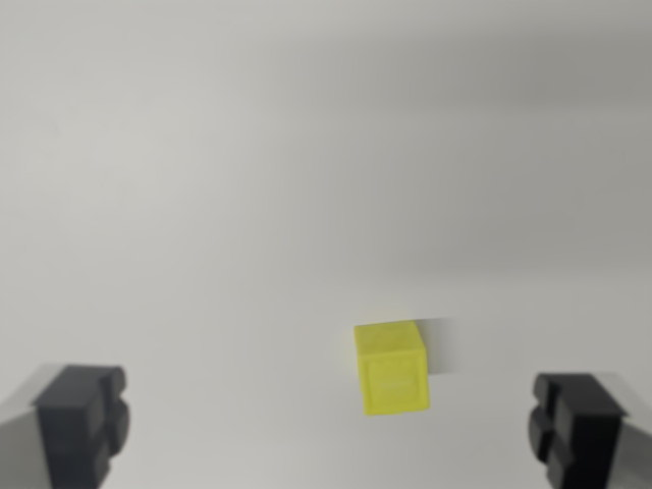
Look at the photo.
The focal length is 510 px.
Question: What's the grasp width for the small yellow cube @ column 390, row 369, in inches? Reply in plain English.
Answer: Edge to edge, the small yellow cube @ column 390, row 369 spans 2.2 inches.

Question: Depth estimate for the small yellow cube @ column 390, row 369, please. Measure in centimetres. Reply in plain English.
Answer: Looking through the camera, the small yellow cube @ column 390, row 369 is about 41.5 centimetres away.

